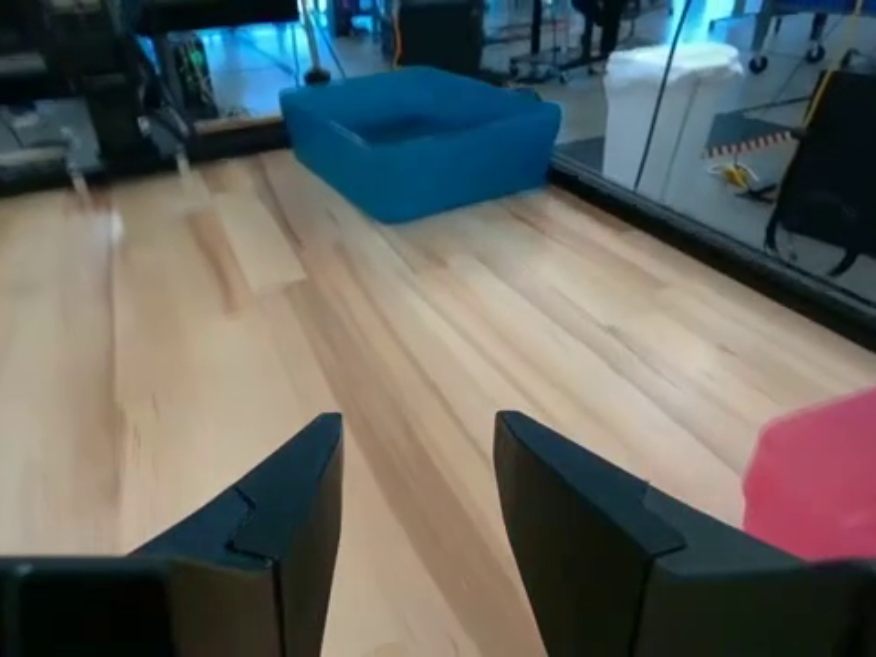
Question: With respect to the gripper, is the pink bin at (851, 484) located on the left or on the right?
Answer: right

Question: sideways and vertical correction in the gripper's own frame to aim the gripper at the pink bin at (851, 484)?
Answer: right by 16.9 cm / down by 7.5 cm

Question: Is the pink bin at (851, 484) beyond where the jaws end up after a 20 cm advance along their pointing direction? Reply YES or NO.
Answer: NO

